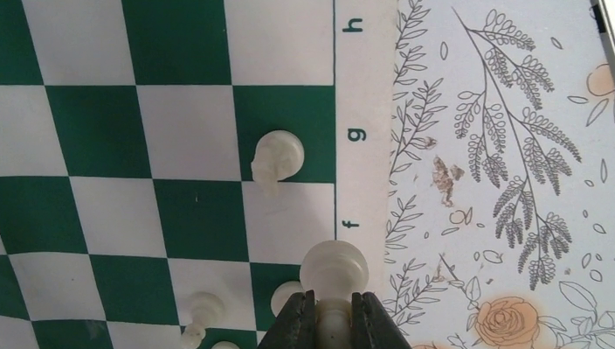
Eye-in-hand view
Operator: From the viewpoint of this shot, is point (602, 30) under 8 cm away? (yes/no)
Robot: No.
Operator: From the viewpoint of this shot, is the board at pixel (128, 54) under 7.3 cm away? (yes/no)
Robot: No.
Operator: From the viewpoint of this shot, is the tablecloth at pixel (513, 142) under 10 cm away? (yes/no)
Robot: No.
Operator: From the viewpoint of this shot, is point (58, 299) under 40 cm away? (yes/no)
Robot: Yes.
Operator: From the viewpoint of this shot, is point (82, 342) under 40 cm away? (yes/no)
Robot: Yes.
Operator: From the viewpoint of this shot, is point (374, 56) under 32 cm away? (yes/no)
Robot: Yes.
